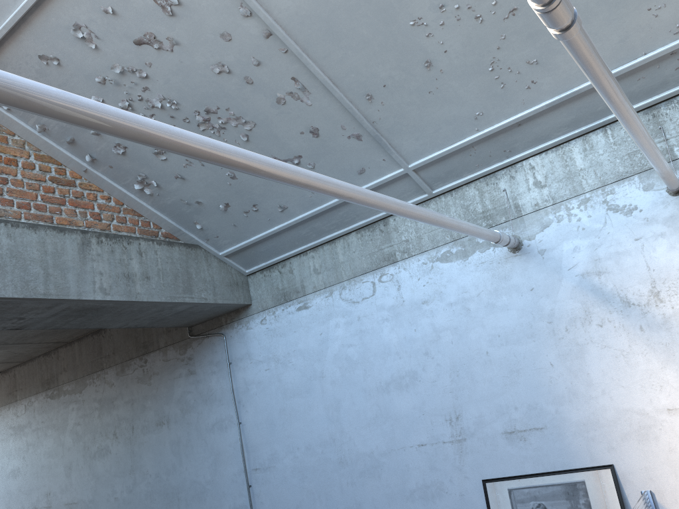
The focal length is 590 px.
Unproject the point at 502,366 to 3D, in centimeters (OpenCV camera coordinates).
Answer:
(141, 97, 507)

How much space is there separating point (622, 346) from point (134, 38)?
14.4 feet

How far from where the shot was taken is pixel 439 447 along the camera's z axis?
5.35m

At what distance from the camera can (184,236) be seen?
638cm

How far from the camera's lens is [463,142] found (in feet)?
16.4

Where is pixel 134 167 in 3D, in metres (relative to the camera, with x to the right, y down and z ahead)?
(-1.94, -0.82, 5.56)

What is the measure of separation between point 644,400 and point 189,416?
5.17 metres

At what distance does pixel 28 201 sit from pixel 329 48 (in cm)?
298

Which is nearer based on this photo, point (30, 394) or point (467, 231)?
point (467, 231)

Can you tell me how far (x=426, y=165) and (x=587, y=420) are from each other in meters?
2.50

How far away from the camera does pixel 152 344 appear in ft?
25.9

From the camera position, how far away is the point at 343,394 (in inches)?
237

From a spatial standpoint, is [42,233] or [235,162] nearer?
[235,162]

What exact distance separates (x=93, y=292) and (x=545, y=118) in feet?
13.7

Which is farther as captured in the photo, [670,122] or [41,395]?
[41,395]

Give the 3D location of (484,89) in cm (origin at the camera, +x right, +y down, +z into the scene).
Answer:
(113, -128, 457)

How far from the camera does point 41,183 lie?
532cm

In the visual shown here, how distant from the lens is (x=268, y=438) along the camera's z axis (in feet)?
21.5

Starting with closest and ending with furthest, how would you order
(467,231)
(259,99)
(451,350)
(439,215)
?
(439,215), (467,231), (259,99), (451,350)

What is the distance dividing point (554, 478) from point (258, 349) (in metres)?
3.42

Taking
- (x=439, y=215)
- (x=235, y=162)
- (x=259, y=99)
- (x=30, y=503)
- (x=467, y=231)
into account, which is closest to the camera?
(x=235, y=162)

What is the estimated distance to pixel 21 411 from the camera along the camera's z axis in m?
9.71

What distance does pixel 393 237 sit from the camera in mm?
5828
